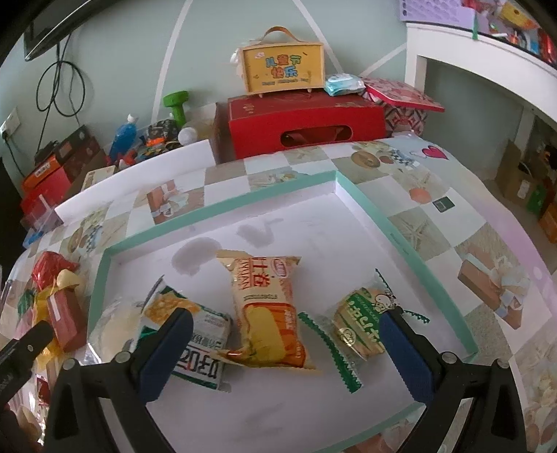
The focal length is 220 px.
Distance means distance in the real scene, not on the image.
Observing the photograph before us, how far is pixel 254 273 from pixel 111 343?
12.3 cm

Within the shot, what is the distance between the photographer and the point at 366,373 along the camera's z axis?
4.90 inches

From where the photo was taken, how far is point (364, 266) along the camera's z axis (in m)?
0.188

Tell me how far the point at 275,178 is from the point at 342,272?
0.163 m

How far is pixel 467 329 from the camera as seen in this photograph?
0.104 meters

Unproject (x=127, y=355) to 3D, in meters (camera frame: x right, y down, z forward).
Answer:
(-0.057, 0.046, 0.059)

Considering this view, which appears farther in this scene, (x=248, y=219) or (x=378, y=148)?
(x=378, y=148)

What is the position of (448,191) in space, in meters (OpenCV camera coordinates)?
(0.214, -0.049, 0.222)

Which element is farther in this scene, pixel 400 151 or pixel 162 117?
pixel 162 117

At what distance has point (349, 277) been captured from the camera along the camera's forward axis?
0.599ft

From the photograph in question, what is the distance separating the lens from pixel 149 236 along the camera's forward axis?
0.725 feet

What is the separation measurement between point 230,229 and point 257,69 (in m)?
0.432

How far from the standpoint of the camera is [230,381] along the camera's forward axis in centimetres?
13.1

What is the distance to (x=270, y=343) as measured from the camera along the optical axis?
0.375 feet

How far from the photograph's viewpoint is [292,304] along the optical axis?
134mm

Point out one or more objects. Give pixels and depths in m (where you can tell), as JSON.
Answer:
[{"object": "green-and-white packet", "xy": [360, 328], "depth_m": 0.127}, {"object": "white-and-green packet", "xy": [196, 338]}, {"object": "orange-yellow packet", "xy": [269, 314], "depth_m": 0.124}, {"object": "shallow tray", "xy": [221, 210], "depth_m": 0.235}]

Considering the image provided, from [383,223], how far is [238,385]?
182 millimetres

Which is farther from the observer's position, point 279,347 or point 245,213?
point 245,213
